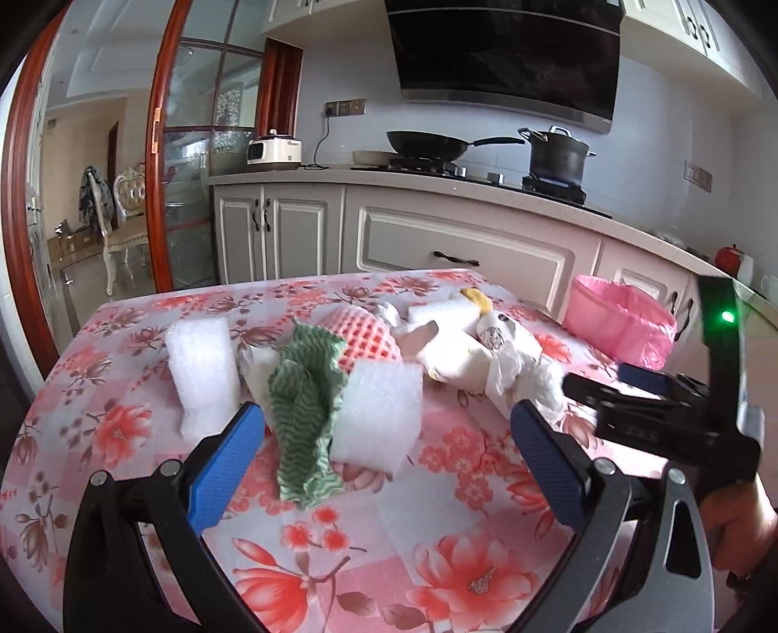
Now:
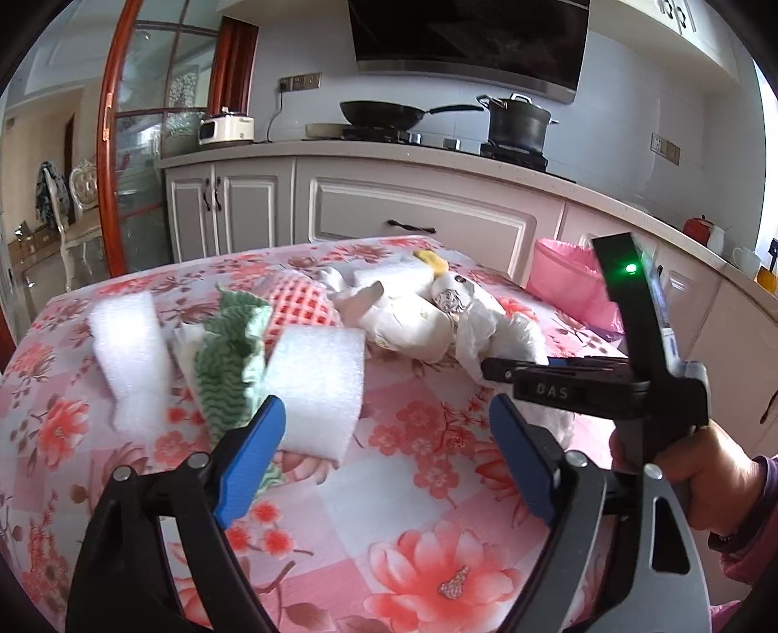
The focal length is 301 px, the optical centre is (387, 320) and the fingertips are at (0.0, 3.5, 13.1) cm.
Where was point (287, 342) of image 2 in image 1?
[358, 373]
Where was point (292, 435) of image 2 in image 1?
[356, 450]
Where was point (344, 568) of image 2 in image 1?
[392, 564]
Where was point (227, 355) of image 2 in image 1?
[302, 380]
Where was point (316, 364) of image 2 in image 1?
[383, 394]
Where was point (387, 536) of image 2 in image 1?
[430, 539]
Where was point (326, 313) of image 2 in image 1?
[389, 348]
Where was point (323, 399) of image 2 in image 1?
[388, 423]
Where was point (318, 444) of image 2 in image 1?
[377, 459]
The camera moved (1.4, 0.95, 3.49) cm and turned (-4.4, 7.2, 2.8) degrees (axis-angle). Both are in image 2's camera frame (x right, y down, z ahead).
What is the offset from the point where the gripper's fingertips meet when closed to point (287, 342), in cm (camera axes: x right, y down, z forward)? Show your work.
Same point in image 1: (358, 373)
Lens distortion: too large to triangulate
Depth by eye ≈ 16.6 cm
Right of the camera ≈ -5.8 cm
Down from the camera ≈ 1.3 cm
Offset = (right, down, depth) - fingertips = (-5.8, 1.3, 16.6) - (0.0, 3.5, 13.1) = (-5.8, -2.2, 3.5) cm
Between the fingers? no
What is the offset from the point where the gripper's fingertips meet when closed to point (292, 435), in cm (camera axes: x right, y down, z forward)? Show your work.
Same point in image 1: (356, 450)
Lens distortion: too large to triangulate
Depth by eye ≈ 15.3 cm
Right of the camera ≈ -5.3 cm
Down from the camera ≈ 6.4 cm
Offset = (right, down, depth) - fingertips = (-5.3, 6.4, 15.3) - (0.0, 3.5, 13.1) = (-5.3, 2.9, 2.2) cm
Between the fingers? no
